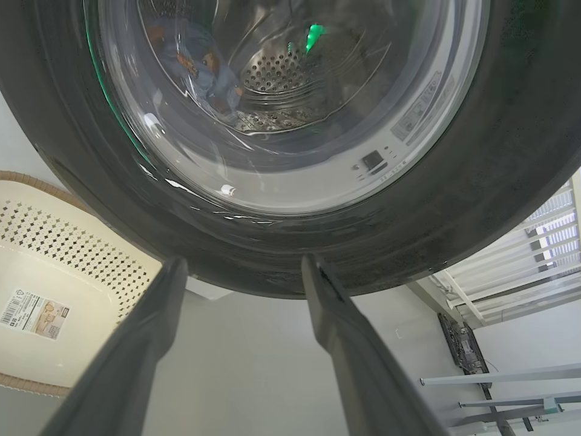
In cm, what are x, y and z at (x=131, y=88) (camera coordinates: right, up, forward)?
(-16.3, 13.4, 28.3)

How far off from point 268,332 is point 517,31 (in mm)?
733

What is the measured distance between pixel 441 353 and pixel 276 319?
1152 mm

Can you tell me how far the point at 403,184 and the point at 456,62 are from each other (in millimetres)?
115

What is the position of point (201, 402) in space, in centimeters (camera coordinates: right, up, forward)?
(-16.3, -34.3, 53.7)

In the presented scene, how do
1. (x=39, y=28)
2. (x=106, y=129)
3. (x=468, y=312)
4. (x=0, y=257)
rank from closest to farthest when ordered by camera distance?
(x=39, y=28) < (x=106, y=129) < (x=0, y=257) < (x=468, y=312)

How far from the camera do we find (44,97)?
236 millimetres

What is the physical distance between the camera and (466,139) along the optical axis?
0.294m

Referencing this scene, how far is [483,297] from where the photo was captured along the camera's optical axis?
1.807m

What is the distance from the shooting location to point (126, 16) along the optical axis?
24.8cm

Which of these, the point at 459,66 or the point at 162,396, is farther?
the point at 162,396

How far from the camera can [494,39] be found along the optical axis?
0.826 ft

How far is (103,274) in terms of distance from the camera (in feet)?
1.526

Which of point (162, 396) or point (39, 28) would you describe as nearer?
point (39, 28)

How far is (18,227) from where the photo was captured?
0.379 m

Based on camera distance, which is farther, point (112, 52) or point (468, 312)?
point (468, 312)

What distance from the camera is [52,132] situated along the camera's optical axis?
0.830 ft

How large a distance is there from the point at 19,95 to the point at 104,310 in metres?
0.360

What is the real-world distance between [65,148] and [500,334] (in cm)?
223.7

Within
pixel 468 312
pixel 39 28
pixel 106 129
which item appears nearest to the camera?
pixel 39 28

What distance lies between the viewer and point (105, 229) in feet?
1.349

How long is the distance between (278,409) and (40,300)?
0.544m

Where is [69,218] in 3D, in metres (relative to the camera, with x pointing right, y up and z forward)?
(-0.315, -0.001, 0.387)
